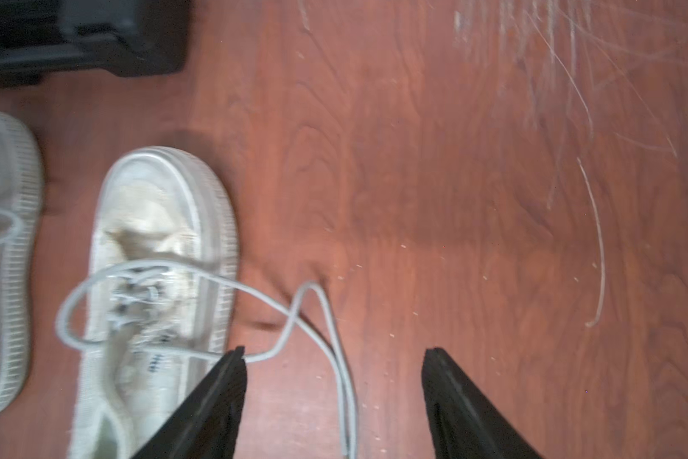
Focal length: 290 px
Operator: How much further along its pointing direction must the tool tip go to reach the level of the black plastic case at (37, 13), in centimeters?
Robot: 22.5 cm
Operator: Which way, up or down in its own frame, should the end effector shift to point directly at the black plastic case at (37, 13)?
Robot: Up
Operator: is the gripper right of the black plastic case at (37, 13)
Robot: Yes
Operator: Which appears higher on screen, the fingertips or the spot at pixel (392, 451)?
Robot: The fingertips
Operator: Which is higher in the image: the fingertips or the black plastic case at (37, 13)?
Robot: The black plastic case at (37, 13)
